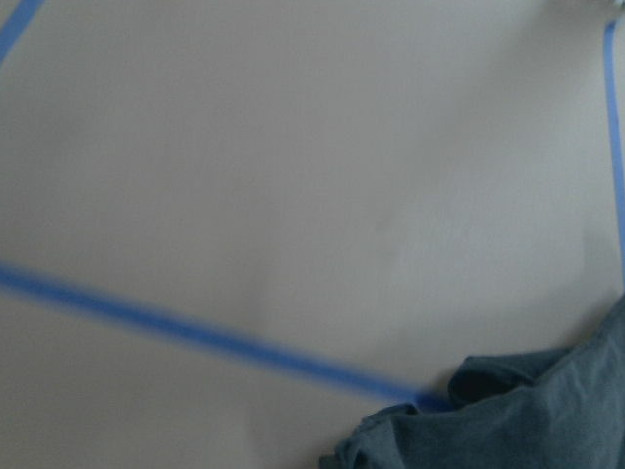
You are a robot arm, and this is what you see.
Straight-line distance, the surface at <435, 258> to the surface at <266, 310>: 109 mm.
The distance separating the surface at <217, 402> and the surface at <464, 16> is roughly 356 mm.
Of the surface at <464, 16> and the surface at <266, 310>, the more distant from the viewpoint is the surface at <464, 16>.
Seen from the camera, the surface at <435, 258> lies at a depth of 277 mm.
